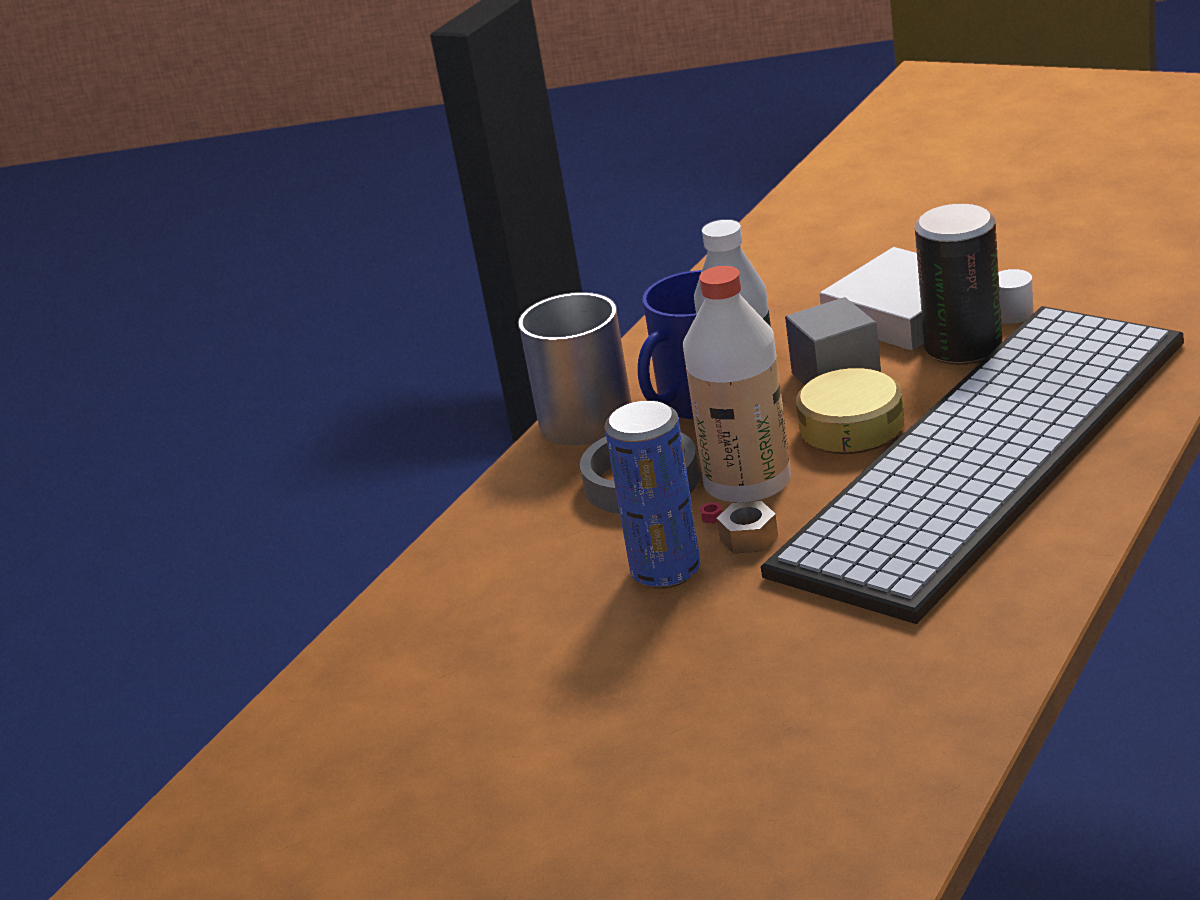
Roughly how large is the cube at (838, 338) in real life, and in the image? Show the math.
Actual span ≈ 7.5 cm
Edges: (789, 347), (876, 332)
Span in the image = √((876 - 789)² + (347 - 332)²) = 88 px
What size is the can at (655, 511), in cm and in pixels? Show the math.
Actual span ≈ 14.0 cm
Edges: (638, 402), (667, 587)
Span in the image = √((667 - 638)² + (587 - 402)²) = 187 px
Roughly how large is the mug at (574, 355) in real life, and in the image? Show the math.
Actual span ≈ 12.9 cm
Edges: (563, 295), (592, 443)
Span in the image = √((592 - 563)² + (443 - 295)²) = 151 px
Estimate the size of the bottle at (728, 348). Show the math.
Actual span ≈ 18.7 cm
Edges: (717, 266), (751, 500)
Span in the image = √((751 - 717)² + (500 - 266)²) = 236 px
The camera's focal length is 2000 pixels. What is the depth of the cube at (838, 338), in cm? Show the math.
Distance = focal length × actual span / span in the image = 2000 × 7.5 / 88 = 170.5 cm
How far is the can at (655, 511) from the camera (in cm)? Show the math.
Distance = focal length × actual span / span in the image = 2000 × 14.0 / 187 = 149.7 cm
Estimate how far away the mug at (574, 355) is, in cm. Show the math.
Distance = focal length × actual span / span in the image = 2000 × 12.9 / 151 = 170.9 cm
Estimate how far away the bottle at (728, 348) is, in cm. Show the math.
Distance = focal length × actual span / span in the image = 2000 × 18.7 / 236 = 158.5 cm
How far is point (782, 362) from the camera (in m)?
1.742
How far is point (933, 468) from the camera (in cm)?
152.8
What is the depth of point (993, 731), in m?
1.280
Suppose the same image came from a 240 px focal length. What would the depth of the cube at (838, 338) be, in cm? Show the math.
Distance = focal length × actual span / span in the image = 240 × 7.5 / 88 = 20.5 cm
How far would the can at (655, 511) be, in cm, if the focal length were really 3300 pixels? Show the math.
Distance = focal length × actual span / span in the image = 3300 × 14.0 / 187 = 247.1 cm
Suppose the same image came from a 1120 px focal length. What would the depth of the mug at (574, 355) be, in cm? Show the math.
Distance = focal length × actual span / span in the image = 1120 × 12.9 / 151 = 95.7 cm
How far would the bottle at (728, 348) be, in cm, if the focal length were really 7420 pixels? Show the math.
Distance = focal length × actual span / span in the image = 7420 × 18.7 / 236 = 587.9 cm
